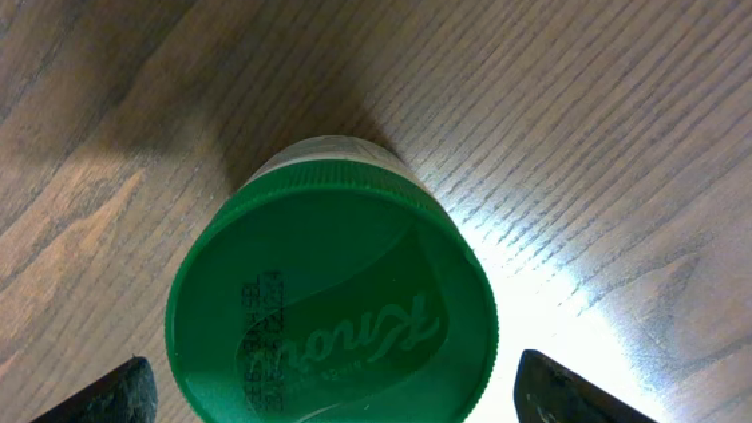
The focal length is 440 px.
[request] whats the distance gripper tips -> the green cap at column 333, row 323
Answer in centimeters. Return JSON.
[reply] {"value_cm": 2}
